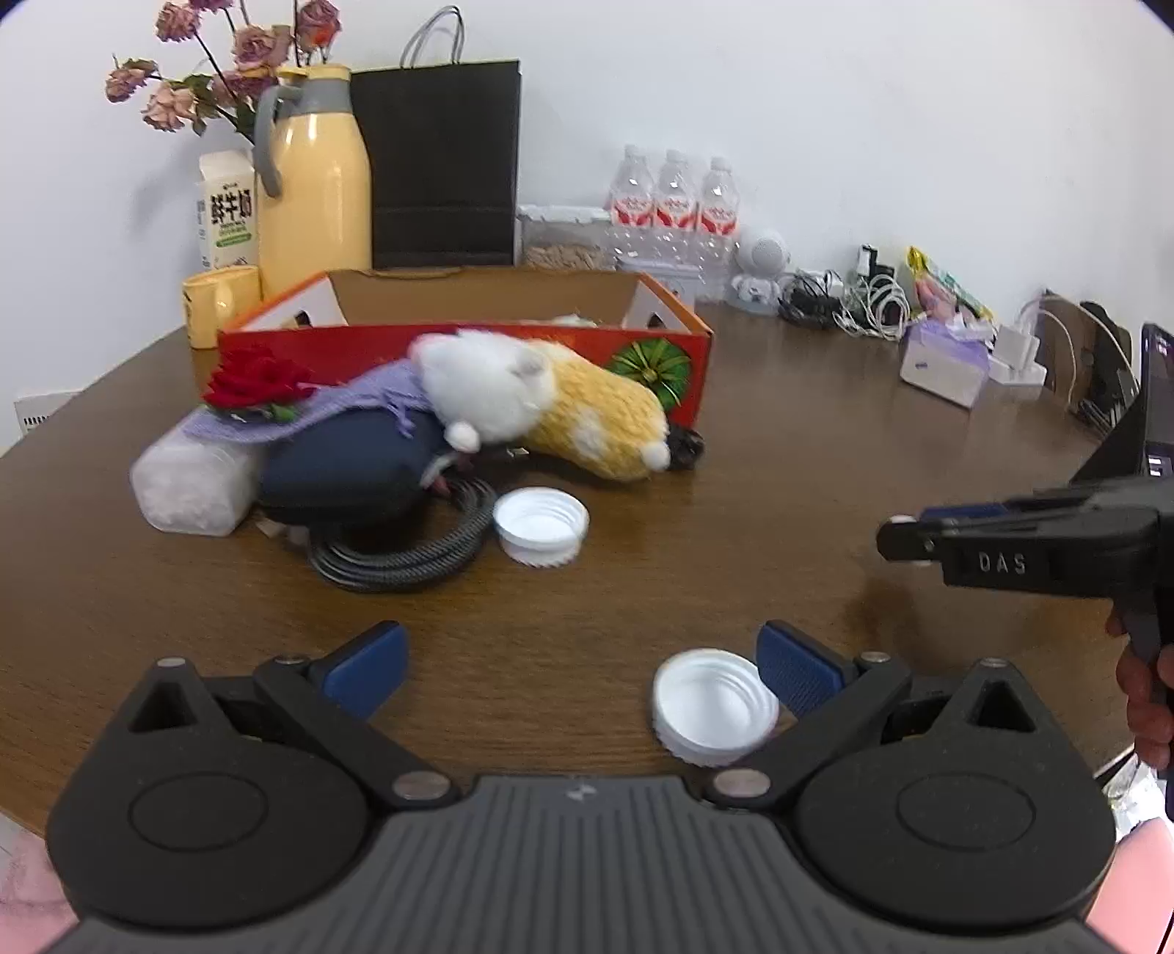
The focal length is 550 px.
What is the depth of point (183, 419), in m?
0.343
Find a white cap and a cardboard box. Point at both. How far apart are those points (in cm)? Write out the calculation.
White cap: pixel (540, 521), depth ~ 24.2 cm
Cardboard box: pixel (381, 326), depth ~ 30.4 cm
Offset across the image ~ 15.3 cm
Depth offset = 30.4 - 24.2 = 6.2 cm
Total distance = sqrt(offset across the image**2 + depth offset**2) = sqrt(15.3**2 + 6.2**2) = 16.5 cm
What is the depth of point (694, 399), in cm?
35.2
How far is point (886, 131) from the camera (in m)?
0.654
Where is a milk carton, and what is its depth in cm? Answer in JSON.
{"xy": [226, 213], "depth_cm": 52.2}
